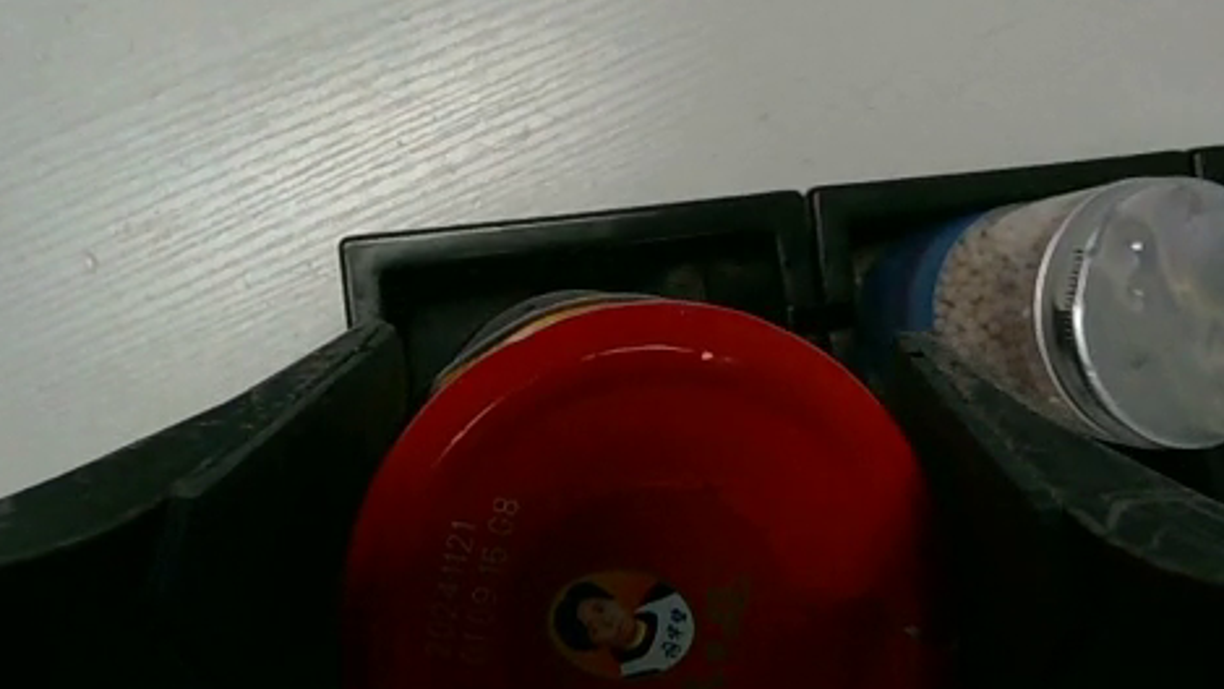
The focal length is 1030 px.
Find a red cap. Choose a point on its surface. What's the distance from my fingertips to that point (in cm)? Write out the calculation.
Where the fingertips would meet: at (645, 352), depth: about 14.9 cm
Red cap: at (635, 612), depth: about 10.3 cm
Forward = object depth - fingertip depth = 10.3 - 14.9 = -4.6 cm
Right of the fingertips: about 0.1 cm
Down from the fingertips: about 2.1 cm
Straight-line distance = sqrt(forward^2 + right^2 + down^2) = sqrt((-4.6)^2 + 0.1^2 + 2.1^2) = 5.1 cm
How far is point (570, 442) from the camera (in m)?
0.10
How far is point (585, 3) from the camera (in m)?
0.34
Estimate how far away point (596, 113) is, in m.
0.34
